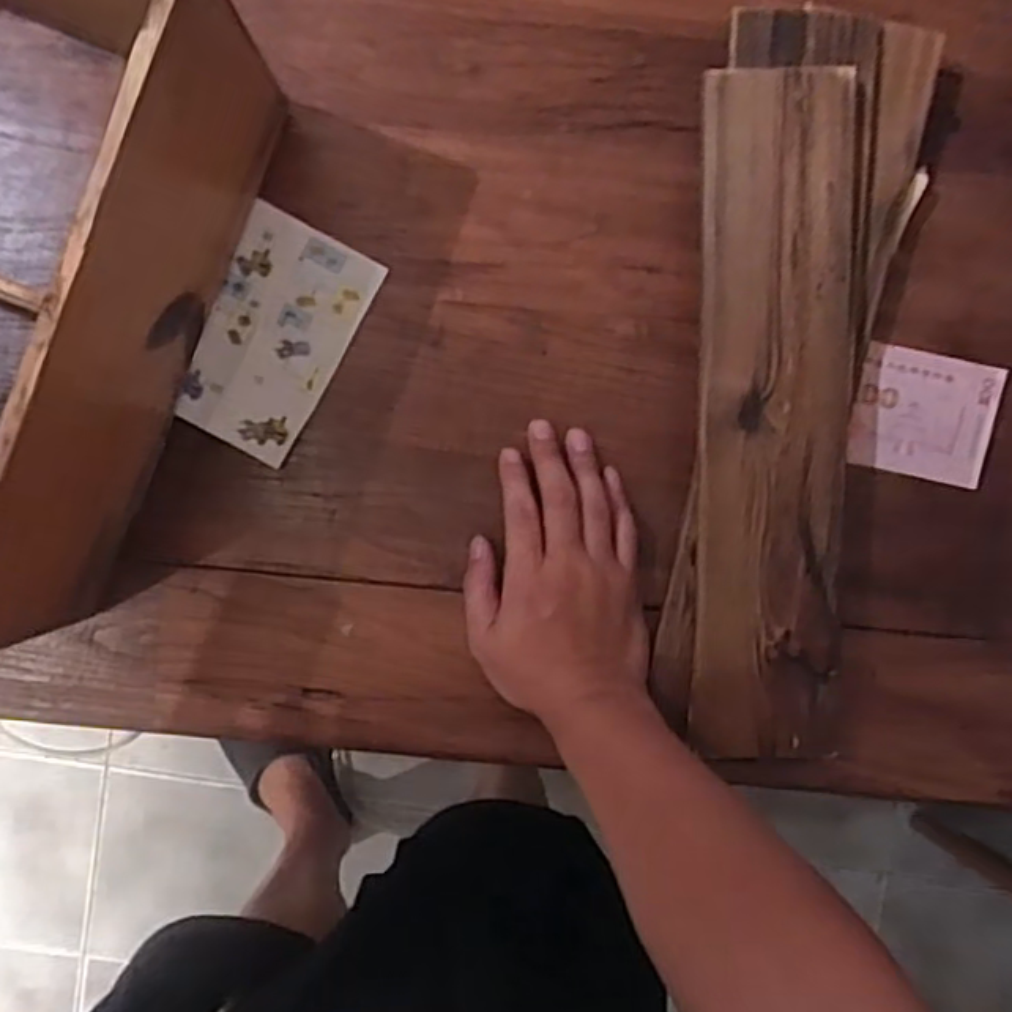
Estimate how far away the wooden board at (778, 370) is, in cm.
51.3
